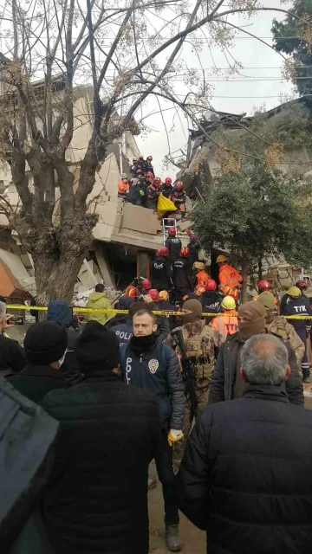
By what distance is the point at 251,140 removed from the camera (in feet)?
50.6

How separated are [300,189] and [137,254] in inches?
217

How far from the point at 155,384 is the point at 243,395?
4.59 ft

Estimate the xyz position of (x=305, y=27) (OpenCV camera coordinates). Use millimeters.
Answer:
(2212, -3700, 6070)

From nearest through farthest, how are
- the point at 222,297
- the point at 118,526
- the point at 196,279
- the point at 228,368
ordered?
the point at 118,526 < the point at 228,368 < the point at 222,297 < the point at 196,279

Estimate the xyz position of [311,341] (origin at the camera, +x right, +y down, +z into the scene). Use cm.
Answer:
(338, 140, 891)

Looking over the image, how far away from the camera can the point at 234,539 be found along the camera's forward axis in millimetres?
1768

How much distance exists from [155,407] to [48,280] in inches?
178

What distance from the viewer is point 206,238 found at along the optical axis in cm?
1176

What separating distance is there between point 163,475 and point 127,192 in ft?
42.1

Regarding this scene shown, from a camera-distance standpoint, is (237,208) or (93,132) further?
(237,208)

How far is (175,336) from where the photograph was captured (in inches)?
165

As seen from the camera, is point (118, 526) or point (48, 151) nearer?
point (118, 526)

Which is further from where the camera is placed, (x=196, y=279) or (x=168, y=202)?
(x=168, y=202)

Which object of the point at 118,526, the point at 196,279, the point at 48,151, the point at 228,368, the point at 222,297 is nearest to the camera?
the point at 118,526

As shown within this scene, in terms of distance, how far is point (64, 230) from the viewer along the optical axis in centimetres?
615

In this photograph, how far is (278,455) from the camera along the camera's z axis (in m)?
1.72

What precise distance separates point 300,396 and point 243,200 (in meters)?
8.99

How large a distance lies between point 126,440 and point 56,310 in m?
2.35

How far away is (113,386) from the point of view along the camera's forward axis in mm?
2055

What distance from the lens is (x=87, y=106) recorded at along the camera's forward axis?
796 cm

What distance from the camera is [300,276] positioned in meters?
13.0

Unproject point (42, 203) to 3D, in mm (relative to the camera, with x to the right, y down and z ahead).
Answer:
(-1777, -1142, 6395)
